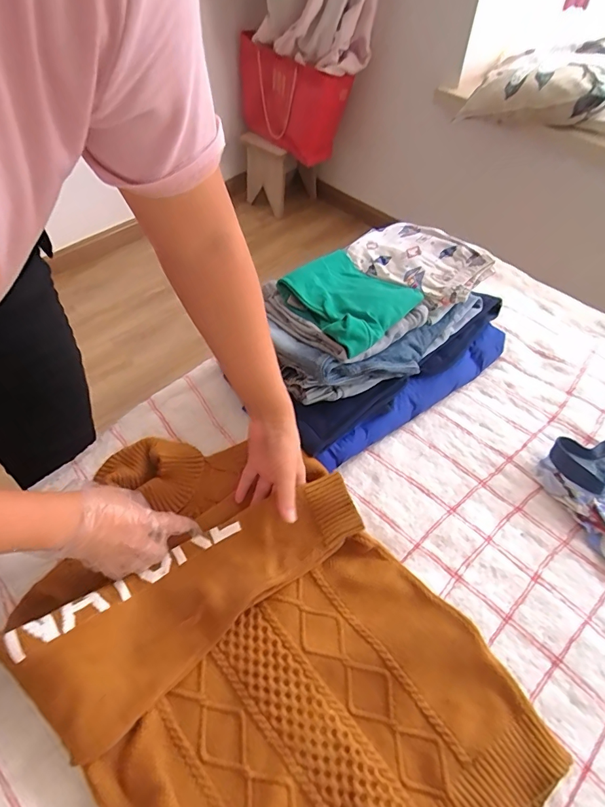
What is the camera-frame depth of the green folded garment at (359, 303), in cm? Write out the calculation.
Edge pixels: (309, 262), (387, 333)
True size across the line of sight ≈ 13.8 cm
Apparent size = sqrt((387 - 309)^2 + (333 - 262)^2) = 105 px
Focal length ≈ 440 px
Depth = focal length * true size / apparent size = 440 * 13.8 / 105 = 57.8 cm
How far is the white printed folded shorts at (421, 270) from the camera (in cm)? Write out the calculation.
Edge pixels: (362, 235), (473, 290)
True size across the line of sight ≈ 18.4 cm
Apparent size = sqrt((473 - 362)^2 + (290 - 235)^2) = 124 px
Depth = focal length * true size / apparent size = 440 * 18.4 / 124 = 65.3 cm
